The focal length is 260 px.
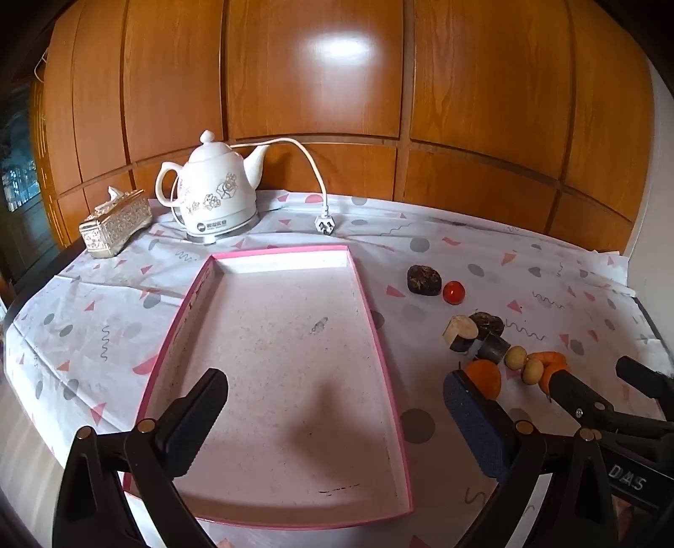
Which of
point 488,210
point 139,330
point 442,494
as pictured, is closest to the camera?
point 442,494

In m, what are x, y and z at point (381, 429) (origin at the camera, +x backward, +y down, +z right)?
(-0.169, 0.099, 0.034)

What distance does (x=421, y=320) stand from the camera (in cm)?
26.7

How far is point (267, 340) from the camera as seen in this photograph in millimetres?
237

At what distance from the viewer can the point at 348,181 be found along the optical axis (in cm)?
49.2

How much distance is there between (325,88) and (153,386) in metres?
0.53

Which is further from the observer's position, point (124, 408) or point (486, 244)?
point (486, 244)

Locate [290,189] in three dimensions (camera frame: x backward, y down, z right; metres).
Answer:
(-0.518, -0.225, -0.094)

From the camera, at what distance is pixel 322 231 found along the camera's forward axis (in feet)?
1.39

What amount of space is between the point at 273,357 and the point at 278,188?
0.42m

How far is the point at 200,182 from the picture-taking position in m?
0.35

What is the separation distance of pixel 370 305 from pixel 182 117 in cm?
61.3

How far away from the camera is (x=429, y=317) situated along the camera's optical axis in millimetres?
272

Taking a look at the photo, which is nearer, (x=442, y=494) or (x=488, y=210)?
(x=442, y=494)

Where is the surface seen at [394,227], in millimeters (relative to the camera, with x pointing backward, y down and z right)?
(-444, -119, 109)

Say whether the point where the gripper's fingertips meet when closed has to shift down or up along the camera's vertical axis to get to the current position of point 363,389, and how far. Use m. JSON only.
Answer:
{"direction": "down", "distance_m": 0.042}

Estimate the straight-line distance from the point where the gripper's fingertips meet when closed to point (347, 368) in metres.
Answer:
0.09

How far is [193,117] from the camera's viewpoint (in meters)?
0.43

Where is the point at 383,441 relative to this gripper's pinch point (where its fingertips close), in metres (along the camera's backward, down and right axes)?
(-0.031, 0.070, 0.036)

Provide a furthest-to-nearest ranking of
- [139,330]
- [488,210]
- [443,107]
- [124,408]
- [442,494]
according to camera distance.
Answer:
[488,210]
[443,107]
[139,330]
[124,408]
[442,494]

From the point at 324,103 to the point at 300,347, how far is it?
44.4 cm

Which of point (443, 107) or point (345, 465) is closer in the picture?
point (345, 465)

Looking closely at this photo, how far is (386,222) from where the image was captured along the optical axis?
0.46 metres

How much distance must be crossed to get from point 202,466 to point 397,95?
57.9cm

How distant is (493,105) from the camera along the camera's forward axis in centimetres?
32.3

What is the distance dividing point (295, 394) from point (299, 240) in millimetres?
234

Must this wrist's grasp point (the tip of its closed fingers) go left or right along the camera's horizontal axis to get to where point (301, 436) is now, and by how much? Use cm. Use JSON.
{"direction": "left", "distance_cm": 2.3}
